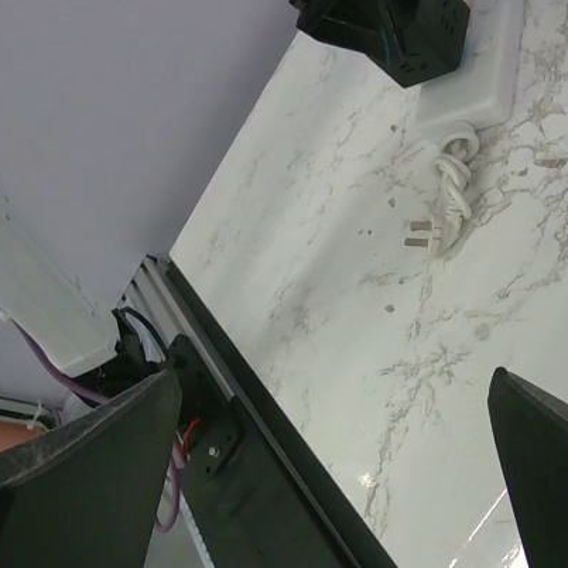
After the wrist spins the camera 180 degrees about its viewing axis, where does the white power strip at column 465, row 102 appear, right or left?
Left
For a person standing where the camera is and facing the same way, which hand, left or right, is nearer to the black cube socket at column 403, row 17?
Right
